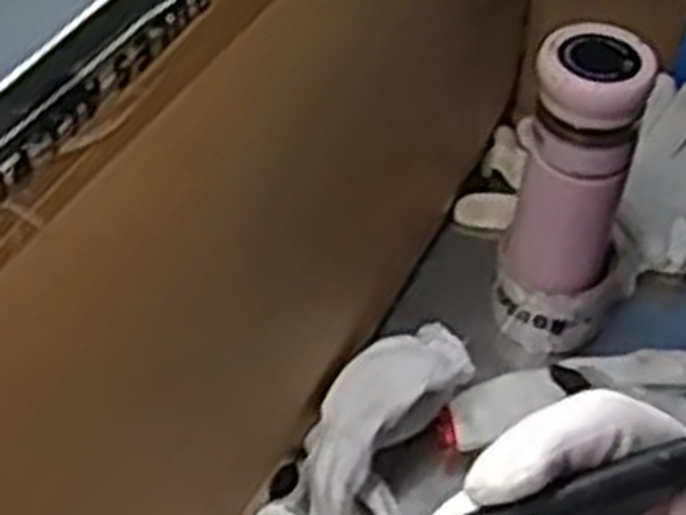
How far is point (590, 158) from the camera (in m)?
0.772
